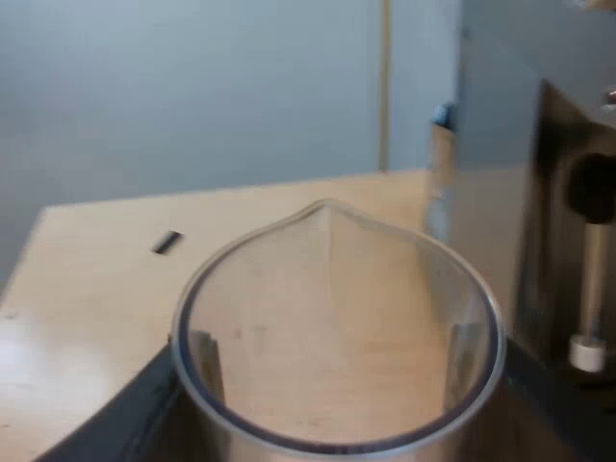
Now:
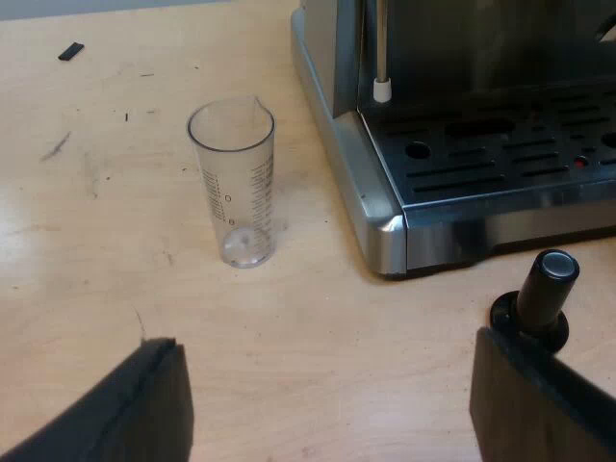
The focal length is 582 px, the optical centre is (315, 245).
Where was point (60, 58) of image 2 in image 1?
[153, 250]
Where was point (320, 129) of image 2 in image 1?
hidden
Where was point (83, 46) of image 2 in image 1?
[180, 235]
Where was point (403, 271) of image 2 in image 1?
out of view
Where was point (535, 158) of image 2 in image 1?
out of view
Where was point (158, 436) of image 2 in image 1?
on the gripper
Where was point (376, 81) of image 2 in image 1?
[576, 344]
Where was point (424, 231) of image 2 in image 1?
out of view
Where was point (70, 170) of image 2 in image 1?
hidden
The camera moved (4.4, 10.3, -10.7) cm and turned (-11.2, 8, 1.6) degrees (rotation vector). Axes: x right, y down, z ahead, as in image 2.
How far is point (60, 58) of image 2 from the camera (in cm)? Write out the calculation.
In image 1: (153, 250)
Lens distortion: small
Corrected for the turn = (153, 250) rotated by (11.2, -8, -1.6) degrees = (56, 138)
Disparity in y = 138 - 58 = 80 px
Pixels from centre = 138 - 245 = -107 px
Depth = (focal length * move down - pixels from centre * move ahead) / disparity = (582 * 10.3 - (-107) * (-10.7)) / 80 = (5994.6 - 1144.9) / 80 = 4849.7 / 80 = 60.6 cm
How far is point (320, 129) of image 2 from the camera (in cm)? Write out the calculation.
In image 1: hidden, so can't triangulate
Depth by eye ≈ 49.3 cm
